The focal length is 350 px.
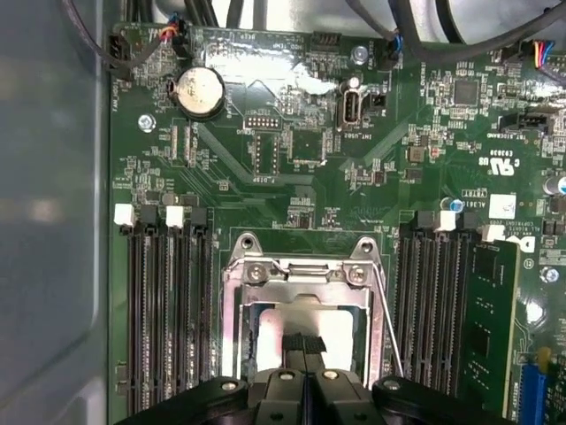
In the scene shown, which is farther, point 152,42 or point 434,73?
point 434,73

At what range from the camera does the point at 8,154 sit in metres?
0.099

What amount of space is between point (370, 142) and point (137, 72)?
4.37 inches

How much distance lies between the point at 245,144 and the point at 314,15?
0.075 meters

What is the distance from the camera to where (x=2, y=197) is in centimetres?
9.8

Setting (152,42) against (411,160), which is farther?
(411,160)

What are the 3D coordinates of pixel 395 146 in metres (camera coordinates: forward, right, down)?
(0.166, 0.054, -0.033)

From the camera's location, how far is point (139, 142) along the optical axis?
0.519ft

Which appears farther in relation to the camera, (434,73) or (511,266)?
(434,73)

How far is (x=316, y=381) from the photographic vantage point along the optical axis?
0.112m

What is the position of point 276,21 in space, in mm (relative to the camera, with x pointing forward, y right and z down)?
(172, -3, -97)

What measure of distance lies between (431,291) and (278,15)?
0.154 meters

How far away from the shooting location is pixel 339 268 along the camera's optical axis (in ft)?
0.532

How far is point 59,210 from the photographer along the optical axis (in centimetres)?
12.6

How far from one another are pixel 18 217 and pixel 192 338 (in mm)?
91

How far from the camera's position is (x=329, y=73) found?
0.162m

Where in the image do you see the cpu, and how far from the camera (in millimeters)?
(305, 320), 160 millimeters

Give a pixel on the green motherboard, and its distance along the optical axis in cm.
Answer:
(292, 150), 16.3 cm

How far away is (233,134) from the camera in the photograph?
0.161 metres
